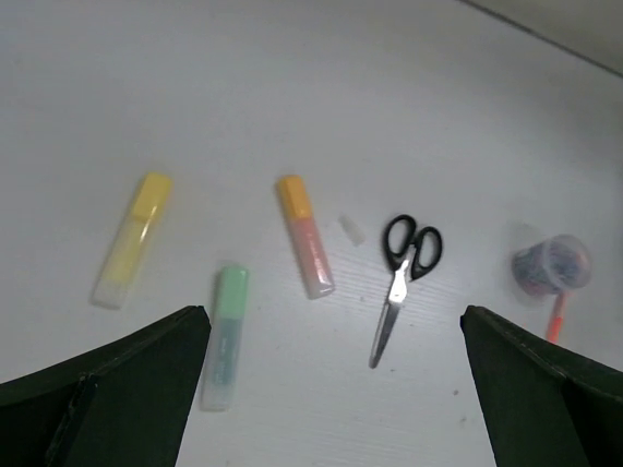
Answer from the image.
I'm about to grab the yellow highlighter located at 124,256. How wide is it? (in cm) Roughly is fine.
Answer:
2 cm
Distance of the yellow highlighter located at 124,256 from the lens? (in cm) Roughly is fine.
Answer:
35 cm
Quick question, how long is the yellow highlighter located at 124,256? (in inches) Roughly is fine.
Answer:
5 in
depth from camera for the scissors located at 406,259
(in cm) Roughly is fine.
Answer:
43 cm
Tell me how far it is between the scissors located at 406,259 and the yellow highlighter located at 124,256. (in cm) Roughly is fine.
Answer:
25 cm
